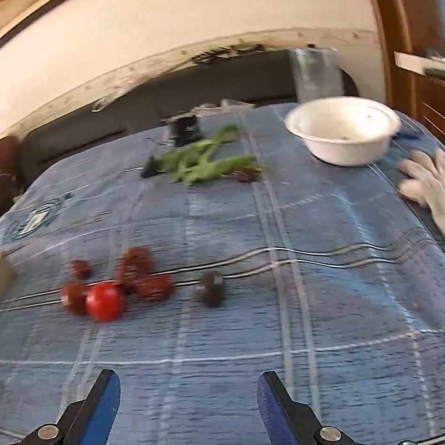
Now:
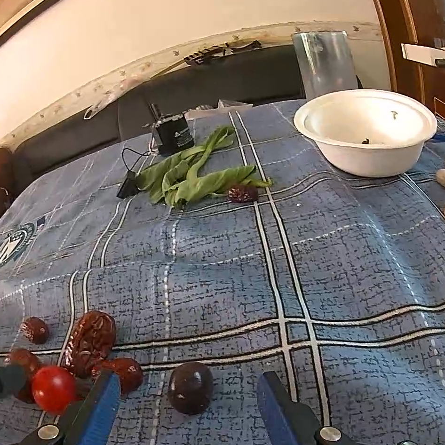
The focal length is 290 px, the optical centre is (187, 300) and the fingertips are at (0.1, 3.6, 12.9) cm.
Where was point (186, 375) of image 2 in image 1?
[209, 276]
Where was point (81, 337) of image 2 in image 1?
[127, 263]
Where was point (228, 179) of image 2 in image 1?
[234, 164]
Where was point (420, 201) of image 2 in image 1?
[380, 182]
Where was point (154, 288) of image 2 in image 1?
[180, 234]
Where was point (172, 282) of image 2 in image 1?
[193, 230]
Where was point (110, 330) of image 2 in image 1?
[150, 260]
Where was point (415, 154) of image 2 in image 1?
[380, 147]
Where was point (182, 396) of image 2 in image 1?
[207, 290]
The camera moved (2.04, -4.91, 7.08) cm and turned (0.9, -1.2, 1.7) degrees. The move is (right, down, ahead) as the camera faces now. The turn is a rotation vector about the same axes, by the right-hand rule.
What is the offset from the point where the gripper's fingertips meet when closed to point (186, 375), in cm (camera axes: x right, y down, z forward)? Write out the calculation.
In image 1: (209, 276)
Lens distortion: small
Without the rotation = (209, 276) rotated by (-0.9, 1.2, -1.7) degrees = (214, 280)
Parallax in y = 280 − 375 = -95 px
Pixels from centre = 280 − 300 = -20 px
Depth = (focal length × move down − pixels from centre × move ahead) / parallax = (290 × (-4.91) − (-20) × 7.08) / (-95) = (-1423.9 − (-141.6)) / (-95) = -1282.3 / (-95) = 13.5 cm
Right of the camera = (x − centre x) × depth / focal length = (186 − 187) × 13.5 / 290 = 0.0 cm
Down from the camera = (y − centre y) × depth / focal length = (375 − 300) × 13.5 / 290 = 3.5 cm
Offset = (right, down, depth) − fingertips = (0.0, 3.5, 13.5) − (0.1, 3.6, 12.9) = (-0.1, -0.1, 0.6) cm
Between the fingers? maybe
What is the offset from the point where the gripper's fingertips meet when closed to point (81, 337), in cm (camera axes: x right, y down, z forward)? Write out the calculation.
In image 1: (127, 263)
Lens distortion: small
Without the rotation = (127, 263) rotated by (-0.9, 1.2, -1.7) degrees = (132, 269)
Parallax in y = 269 − 337 = -68 px
Pixels from centre = 269 − 300 = -31 px
Depth = (focal length × move down − pixels from centre × move ahead) / parallax = (290 × (-4.91) − (-31) × 7.08) / (-68) = (-1423.9 − (-219.48)) / (-68) = -1204.42 / (-68) = 17.7 cm
Right of the camera ≈ -6.8 cm
Down from the camera ≈ 2.3 cm
Offset = (right, down, depth) − fingertips = (-6.8, 2.3, 17.7) − (0.1, 3.6, 12.9) = (-6.9, -1.3, 4.8) cm
Between the fingers? no
